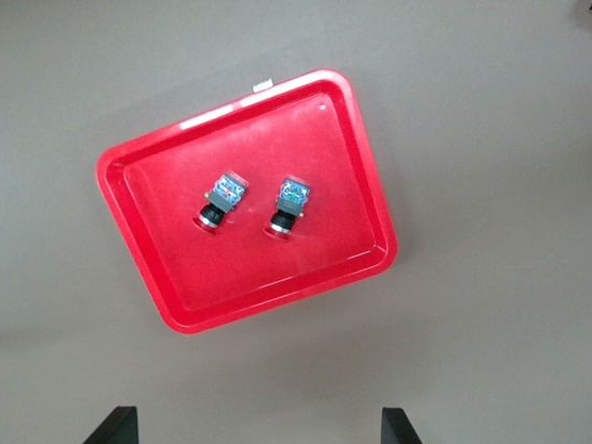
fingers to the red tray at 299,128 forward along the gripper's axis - 0.37 meters
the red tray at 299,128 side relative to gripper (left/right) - Right
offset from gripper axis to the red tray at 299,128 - Right: 0.02 meters, then up: 0.20 meters
